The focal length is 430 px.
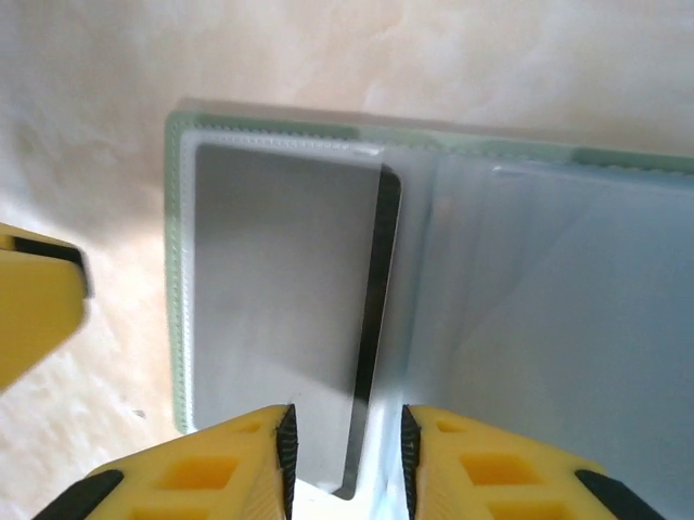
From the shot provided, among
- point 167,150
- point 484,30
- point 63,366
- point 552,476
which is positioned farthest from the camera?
point 63,366

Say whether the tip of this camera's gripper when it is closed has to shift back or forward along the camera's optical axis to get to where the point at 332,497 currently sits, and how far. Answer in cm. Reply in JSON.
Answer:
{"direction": "forward", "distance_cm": 3.2}

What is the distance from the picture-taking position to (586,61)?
0.08 metres

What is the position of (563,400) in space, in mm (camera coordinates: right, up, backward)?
(45, -28, -89)

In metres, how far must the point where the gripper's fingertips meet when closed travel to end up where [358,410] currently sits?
0.02

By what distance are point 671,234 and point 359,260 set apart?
0.205 feet

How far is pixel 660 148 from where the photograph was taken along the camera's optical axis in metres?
0.07

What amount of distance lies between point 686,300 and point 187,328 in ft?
0.43

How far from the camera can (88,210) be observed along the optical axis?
5.87 inches

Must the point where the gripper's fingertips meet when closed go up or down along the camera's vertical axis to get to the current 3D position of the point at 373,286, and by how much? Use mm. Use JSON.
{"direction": "up", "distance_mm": 30}

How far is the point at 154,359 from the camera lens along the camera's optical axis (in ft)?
0.49

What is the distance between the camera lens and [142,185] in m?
0.13

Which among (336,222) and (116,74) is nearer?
(336,222)

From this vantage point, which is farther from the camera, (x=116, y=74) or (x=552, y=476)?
(x=116, y=74)

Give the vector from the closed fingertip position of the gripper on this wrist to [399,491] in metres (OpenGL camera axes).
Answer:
(0.013, -0.025, -0.019)

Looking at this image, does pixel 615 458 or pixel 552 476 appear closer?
pixel 552 476

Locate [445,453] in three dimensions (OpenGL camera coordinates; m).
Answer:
(0.016, -0.030, -0.068)

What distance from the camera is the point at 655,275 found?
0.08 meters

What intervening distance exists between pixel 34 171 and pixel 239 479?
6.14 inches

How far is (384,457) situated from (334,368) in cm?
2.7

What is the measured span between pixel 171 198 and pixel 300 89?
0.06 meters

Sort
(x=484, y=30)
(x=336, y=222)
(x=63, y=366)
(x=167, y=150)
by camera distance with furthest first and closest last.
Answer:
(x=63, y=366)
(x=167, y=150)
(x=336, y=222)
(x=484, y=30)

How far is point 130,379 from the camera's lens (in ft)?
0.52

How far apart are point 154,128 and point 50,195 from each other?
0.06m

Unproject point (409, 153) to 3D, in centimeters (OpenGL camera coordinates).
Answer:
(1.4, 2.4, -9.3)

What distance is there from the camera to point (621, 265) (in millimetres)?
79

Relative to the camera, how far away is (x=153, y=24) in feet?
0.39
